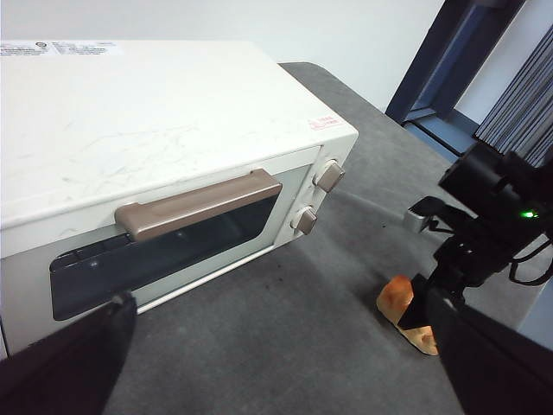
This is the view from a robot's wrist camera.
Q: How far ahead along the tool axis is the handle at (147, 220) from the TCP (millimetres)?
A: 138 millimetres
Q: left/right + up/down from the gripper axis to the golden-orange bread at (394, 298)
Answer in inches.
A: right 5.7 inches and down 8.6 inches
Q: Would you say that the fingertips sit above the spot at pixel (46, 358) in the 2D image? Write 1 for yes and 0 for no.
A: 1
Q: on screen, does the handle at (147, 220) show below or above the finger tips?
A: above
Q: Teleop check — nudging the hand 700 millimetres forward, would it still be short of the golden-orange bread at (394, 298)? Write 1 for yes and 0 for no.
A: 0
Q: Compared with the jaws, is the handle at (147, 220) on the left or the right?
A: left
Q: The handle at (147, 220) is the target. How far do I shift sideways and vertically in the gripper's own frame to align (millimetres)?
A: left 92 millimetres and down 29 millimetres
